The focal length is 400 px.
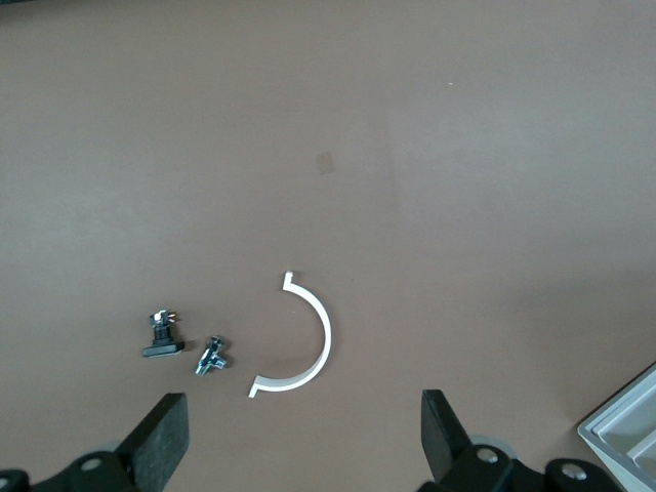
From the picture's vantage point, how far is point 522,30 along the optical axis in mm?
565

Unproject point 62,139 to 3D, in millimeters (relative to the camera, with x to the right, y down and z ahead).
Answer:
(-388, -159, 567)

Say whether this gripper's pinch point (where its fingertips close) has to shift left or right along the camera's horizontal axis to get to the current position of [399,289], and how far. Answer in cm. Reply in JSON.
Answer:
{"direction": "right", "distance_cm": 11.2}

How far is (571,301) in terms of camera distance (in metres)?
0.60

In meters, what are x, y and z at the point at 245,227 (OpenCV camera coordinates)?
(-0.126, -0.034, 0.582)

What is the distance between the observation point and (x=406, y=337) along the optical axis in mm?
600

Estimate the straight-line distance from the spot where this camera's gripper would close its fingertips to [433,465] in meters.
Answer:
0.06

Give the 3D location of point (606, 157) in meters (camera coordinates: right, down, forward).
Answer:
(0.407, -0.138, 0.583)

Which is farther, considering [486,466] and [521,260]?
[521,260]

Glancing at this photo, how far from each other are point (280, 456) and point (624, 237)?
0.62 meters

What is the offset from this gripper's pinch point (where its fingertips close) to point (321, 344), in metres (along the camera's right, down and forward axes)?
(-0.005, 0.080, 0.435)

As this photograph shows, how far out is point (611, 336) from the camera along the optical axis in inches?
23.81

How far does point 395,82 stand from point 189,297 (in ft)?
1.43

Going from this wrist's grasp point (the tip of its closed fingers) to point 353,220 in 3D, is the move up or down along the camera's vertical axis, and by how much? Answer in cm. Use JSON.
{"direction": "up", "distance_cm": 10.6}

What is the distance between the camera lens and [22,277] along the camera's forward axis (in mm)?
582

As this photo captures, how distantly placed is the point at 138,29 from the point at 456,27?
1.479ft

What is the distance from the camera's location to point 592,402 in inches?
24.11

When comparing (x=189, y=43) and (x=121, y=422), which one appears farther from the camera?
(x=121, y=422)

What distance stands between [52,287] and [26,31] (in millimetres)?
363

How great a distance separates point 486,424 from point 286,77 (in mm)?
603

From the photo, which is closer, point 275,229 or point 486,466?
point 486,466

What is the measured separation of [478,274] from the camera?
1.949 ft

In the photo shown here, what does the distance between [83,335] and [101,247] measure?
13.7 cm

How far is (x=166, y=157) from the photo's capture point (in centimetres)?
57.2

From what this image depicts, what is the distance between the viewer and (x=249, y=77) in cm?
56.4
